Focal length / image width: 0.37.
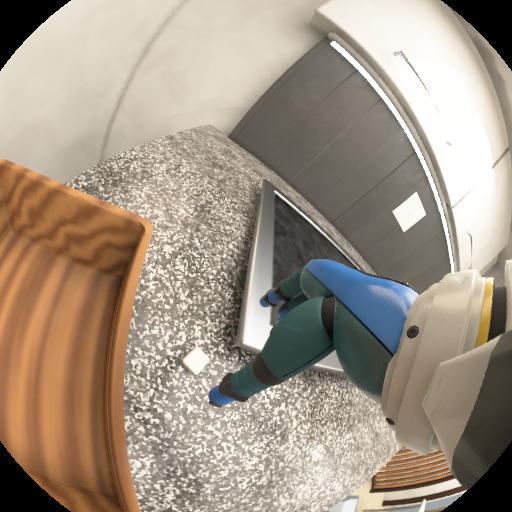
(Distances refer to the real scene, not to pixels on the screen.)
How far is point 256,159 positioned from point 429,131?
1.15m

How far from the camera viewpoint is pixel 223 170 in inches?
25.89

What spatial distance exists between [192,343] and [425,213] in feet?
5.88

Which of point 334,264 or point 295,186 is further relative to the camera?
point 295,186

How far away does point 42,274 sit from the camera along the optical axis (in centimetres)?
13.6

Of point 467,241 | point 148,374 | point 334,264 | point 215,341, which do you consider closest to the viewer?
point 334,264

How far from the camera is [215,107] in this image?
92.6cm

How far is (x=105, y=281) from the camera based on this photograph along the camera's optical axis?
20.6 cm

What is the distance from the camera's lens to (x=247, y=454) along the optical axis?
17.8 centimetres

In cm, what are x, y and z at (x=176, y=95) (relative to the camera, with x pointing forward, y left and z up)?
(85.4, 52.0, 104.9)

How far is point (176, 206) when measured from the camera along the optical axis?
394mm

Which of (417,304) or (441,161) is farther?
(441,161)

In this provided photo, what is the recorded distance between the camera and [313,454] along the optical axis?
224 millimetres

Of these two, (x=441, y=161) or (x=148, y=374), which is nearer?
(x=148, y=374)

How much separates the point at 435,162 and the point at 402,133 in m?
0.32

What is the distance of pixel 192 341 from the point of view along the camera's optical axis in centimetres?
25.6

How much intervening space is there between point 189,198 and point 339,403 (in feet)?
2.15

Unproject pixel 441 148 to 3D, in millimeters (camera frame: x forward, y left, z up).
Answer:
(666, -1209, 701)

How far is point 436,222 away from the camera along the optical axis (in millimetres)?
1134

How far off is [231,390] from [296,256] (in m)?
0.48

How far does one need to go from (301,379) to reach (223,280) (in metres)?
0.27

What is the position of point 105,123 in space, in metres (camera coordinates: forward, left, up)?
(0.870, 1.146, 1.009)

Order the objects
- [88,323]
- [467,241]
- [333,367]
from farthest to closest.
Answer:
[467,241] → [333,367] → [88,323]
